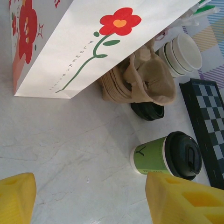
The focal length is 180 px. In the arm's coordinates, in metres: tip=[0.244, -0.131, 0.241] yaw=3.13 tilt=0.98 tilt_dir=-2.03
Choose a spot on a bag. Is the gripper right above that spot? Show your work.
Bag: at (59, 42)
Where the gripper would land: (7, 186)
Offset right in the picture ≈ 0.001 m
Offset up in the picture ≈ 0.139 m
Picture right, in the arm's axes = (cos(yaw), sin(yaw)) = (cos(3.13), sin(3.13)) = (-1.000, 0.012)
Picture up, in the arm's axes = (-sin(yaw), cos(yaw)) = (-0.012, -1.000)
Move = offset right × picture right + offset up × picture up = 0.001 × (-1.000, 0.012) + 0.139 × (-0.012, -1.000) = (-0.003, -0.139) m
Target = tip + move = (0.244, -0.131) + (-0.003, -0.139) = (0.241, -0.270) m
Length of the move = √((-0.003)² + (-0.139)²) = 0.139 m
Lined up (within 0.02 m)? 0.139 ≥ 0.02, so no
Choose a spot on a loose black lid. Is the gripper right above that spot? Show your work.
Loose black lid: at (147, 111)
Where the gripper would land: (7, 186)
Offset right in the picture ≈ 0.268 m
Offset up in the picture ≈ 0.158 m
Picture right, in the arm's axes = (cos(yaw), sin(yaw)) = (cos(3.13), sin(3.13)) = (-1.000, 0.012)
Picture up, in the arm's axes = (-sin(yaw), cos(yaw)) = (-0.012, -1.000)
Move = offset right × picture right + offset up × picture up = 0.268 × (-1.000, 0.012) + 0.158 × (-0.012, -1.000) = (-0.270, -0.155) m
Target = tip + move = (0.244, -0.131) + (-0.270, -0.155) = (-0.026, -0.286) m
Length of the move = √((-0.270)² + (-0.155)²) = 0.311 m
Lined up (within 0.02 m)? 0.311 ≥ 0.02, so no
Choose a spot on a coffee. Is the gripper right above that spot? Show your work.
Coffee: at (168, 156)
Where the gripper would land: (7, 186)
Offset right in the picture ≈ 0.232 m
Offset up in the picture ≈ 0.046 m
Picture right, in the arm's axes = (cos(yaw), sin(yaw)) = (cos(3.13), sin(3.13)) = (-1.000, 0.012)
Picture up, in the arm's axes = (-sin(yaw), cos(yaw)) = (-0.012, -1.000)
Move = offset right × picture right + offset up × picture up = 0.232 × (-1.000, 0.012) + 0.046 × (-0.012, -1.000) = (-0.233, -0.043) m
Target = tip + move = (0.244, -0.131) + (-0.233, -0.043) = (0.011, -0.174) m
Length of the move = √((-0.233)² + (-0.043)²) = 0.237 m
Lined up (within 0.02 m)? 0.237 ≥ 0.02, so no
